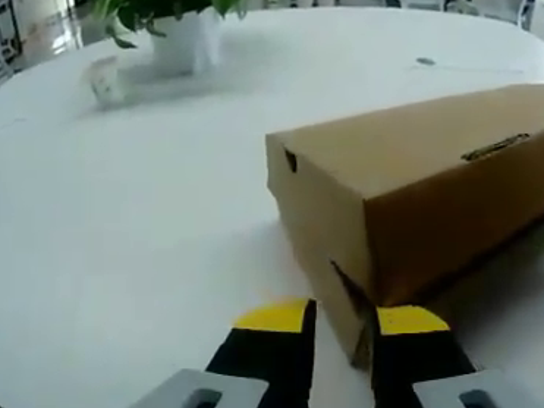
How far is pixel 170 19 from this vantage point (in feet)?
1.517

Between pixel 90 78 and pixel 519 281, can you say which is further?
pixel 90 78

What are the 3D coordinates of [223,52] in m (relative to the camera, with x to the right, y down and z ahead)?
(-0.122, -0.337, 0.643)

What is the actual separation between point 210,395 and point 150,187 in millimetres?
311

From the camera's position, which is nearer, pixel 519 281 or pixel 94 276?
pixel 519 281

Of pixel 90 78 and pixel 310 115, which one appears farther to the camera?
pixel 90 78

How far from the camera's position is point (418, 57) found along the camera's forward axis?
0.538 m

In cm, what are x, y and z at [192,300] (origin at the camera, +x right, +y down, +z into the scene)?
(-6.6, 7.7, 23.8)

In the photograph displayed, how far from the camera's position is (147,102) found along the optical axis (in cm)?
50.3

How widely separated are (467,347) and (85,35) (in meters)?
5.409

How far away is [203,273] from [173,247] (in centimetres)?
4.4

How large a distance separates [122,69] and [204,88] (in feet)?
1.106

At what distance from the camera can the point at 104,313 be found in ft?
0.768

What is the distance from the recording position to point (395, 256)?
0.100 m

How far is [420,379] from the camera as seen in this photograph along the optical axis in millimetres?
61

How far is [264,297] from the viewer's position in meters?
0.234

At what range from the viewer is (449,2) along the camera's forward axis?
2.477 m

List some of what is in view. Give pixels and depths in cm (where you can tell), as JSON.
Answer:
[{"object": "brown cardboard shoe box", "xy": [467, 173]}, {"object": "white table", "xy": [115, 210], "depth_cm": 32.1}]
